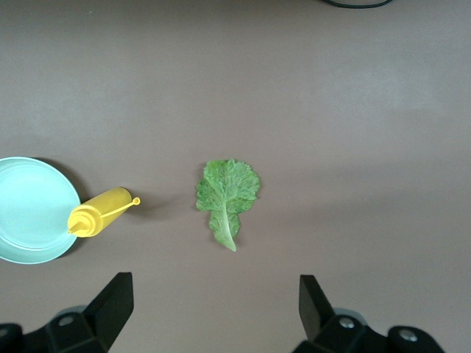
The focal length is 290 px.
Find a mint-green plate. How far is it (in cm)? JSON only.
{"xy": [38, 198], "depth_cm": 52.1}
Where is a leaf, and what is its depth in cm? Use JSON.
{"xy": [228, 187], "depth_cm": 53.0}
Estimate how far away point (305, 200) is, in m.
0.561
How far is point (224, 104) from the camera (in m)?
0.521
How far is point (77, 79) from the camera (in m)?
0.499
